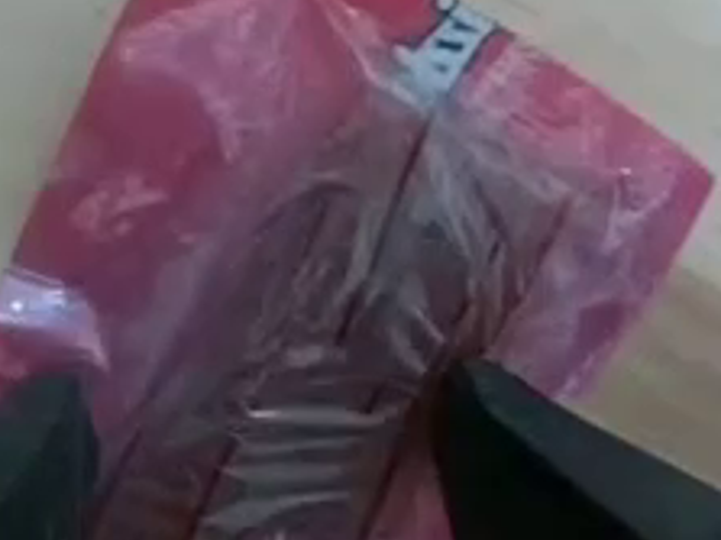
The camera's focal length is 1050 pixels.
The point at <324, 147> is at a depth of 3.8 inches.
The point at <8, 124> lies at roughly 3.6 inches from the camera.
In this image, the depth of the point at <286, 295> is roughly 3.8 inches.
Relative to the camera, the point at <486, 367> sits at a depth of 4.0 inches.
